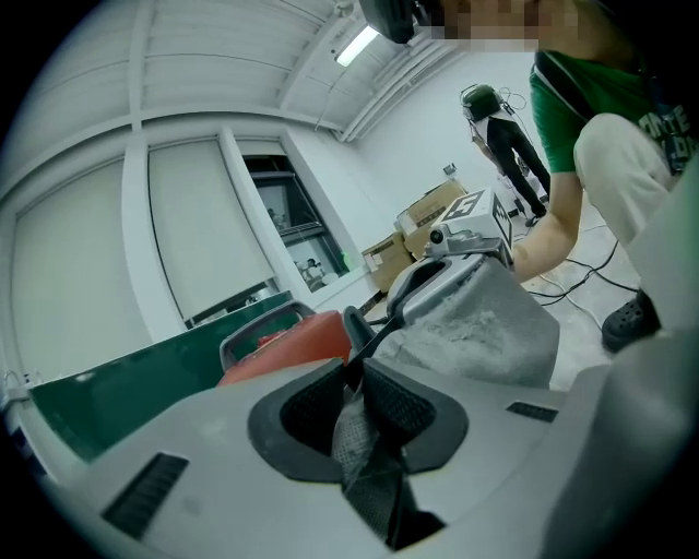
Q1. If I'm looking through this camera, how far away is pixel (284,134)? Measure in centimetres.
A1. I'd estimate 170.2 centimetres.

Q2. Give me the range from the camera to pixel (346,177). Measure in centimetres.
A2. Its depth is about 209.7 centimetres.

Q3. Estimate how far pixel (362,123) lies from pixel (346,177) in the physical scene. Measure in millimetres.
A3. That's roughly 1135 millimetres.

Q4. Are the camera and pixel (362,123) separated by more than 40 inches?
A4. Yes.

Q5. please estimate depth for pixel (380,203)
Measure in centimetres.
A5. Roughly 239.9 centimetres from the viewpoint.

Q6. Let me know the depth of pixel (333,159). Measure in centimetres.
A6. Somewhere near 205.6 centimetres.

